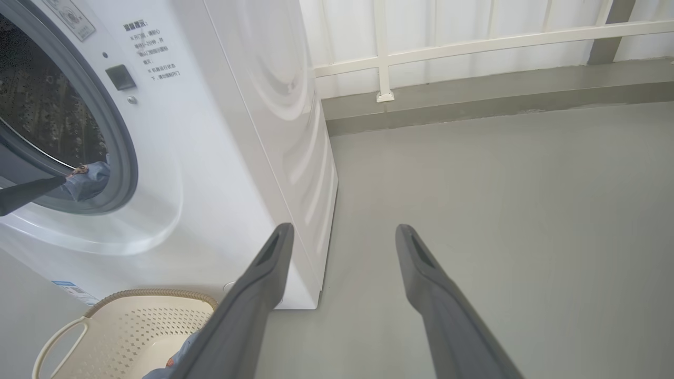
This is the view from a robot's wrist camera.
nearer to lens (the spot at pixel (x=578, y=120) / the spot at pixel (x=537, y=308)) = the spot at pixel (x=537, y=308)
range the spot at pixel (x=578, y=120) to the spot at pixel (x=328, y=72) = 92 centimeters
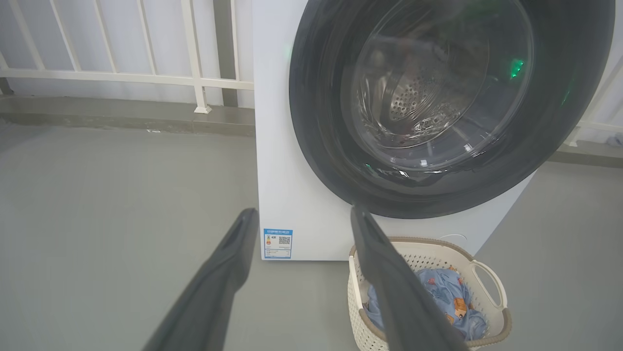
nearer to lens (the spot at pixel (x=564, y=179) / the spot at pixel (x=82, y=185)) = the spot at pixel (x=82, y=185)
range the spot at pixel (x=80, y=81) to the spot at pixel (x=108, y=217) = 98 centimeters
